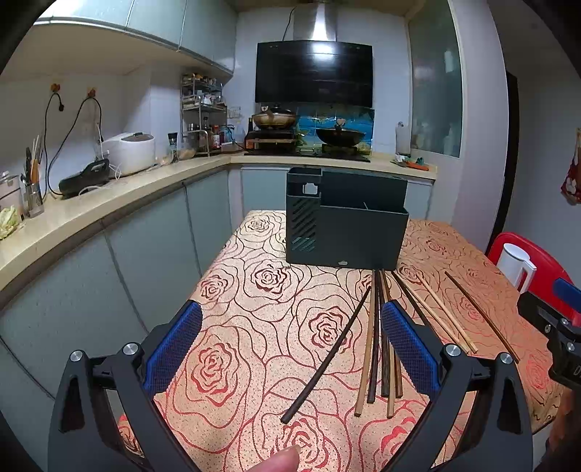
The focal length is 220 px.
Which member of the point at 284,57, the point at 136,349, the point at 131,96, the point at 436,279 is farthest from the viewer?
the point at 284,57

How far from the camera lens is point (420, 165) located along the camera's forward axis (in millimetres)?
1126

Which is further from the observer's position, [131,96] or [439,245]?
[131,96]

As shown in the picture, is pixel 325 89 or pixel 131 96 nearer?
pixel 131 96

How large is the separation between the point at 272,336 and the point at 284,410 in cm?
10.0

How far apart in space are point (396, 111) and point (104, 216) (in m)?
1.86

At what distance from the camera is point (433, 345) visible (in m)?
0.07

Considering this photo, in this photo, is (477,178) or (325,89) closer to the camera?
(477,178)

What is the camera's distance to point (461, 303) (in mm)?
291

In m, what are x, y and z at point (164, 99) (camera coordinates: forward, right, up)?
(0.988, -0.751, 0.847)

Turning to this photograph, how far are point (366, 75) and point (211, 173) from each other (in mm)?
1263

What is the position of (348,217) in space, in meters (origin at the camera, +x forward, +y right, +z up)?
(0.354, 0.094, 0.038)

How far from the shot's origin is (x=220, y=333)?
0.841 feet

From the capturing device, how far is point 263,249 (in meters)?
0.45

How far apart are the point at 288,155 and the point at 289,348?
1.15m

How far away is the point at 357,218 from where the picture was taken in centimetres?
35.3

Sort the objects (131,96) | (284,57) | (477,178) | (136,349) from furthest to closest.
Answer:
(284,57)
(131,96)
(477,178)
(136,349)

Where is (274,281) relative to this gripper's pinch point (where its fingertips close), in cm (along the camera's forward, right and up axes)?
(23.2, -2.5, -3.1)

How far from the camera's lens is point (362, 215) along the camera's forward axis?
349 millimetres

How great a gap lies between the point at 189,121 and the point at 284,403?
1.59m

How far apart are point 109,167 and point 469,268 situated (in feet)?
4.43

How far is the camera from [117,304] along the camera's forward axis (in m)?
0.49

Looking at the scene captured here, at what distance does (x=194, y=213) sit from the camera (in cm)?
92.7

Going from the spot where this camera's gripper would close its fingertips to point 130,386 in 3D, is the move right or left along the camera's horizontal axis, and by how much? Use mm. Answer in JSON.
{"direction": "left", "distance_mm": 49}

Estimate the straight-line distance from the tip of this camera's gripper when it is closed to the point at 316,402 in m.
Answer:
0.14

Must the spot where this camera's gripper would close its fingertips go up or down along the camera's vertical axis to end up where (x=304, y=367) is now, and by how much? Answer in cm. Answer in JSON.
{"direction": "down", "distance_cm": 10.4}

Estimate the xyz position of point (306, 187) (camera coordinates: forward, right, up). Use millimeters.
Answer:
(354, 27, 86)
